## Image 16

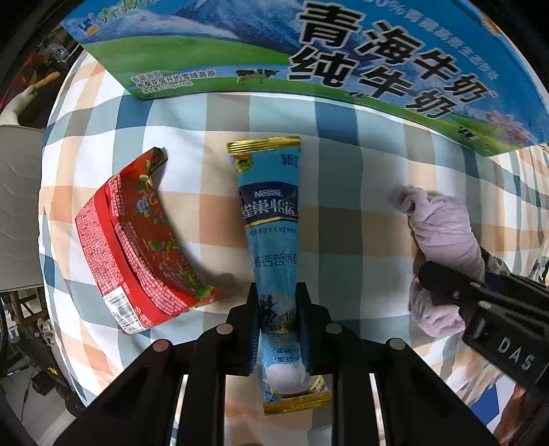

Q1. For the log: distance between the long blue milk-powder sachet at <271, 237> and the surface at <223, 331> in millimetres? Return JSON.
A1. {"estimate_mm": 53}

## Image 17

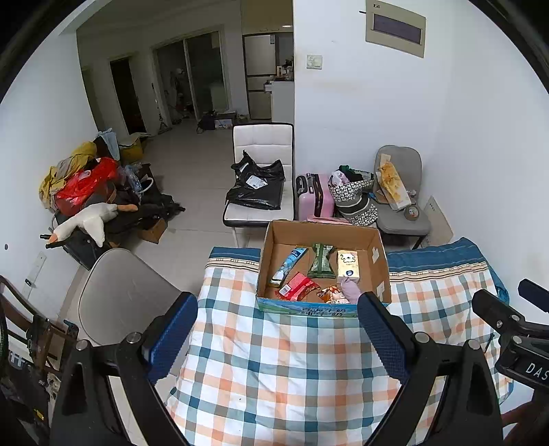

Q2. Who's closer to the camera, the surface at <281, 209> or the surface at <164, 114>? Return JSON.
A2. {"estimate": "surface at <281, 209>"}

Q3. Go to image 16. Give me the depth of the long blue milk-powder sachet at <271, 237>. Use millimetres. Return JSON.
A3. {"estimate_mm": 108}

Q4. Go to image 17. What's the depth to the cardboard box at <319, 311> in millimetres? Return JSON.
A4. {"estimate_mm": 478}

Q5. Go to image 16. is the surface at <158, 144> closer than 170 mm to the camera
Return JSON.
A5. {"estimate": true}

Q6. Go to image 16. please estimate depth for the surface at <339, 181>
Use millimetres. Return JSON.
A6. {"estimate_mm": 124}

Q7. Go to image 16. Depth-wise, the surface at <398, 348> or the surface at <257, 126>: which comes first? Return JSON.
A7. {"estimate": "surface at <398, 348>"}

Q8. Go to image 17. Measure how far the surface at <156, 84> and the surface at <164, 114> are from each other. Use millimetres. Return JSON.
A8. {"estimate_mm": 671}

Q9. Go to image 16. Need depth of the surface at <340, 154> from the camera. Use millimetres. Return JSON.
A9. {"estimate_mm": 123}

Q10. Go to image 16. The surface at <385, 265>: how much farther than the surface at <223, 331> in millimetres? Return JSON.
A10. {"estimate_mm": 52}

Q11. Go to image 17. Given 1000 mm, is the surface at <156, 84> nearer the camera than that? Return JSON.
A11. {"estimate": false}

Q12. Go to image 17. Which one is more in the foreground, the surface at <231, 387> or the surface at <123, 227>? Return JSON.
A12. {"estimate": "surface at <231, 387>"}

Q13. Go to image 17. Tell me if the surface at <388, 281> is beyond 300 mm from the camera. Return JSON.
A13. {"estimate": true}

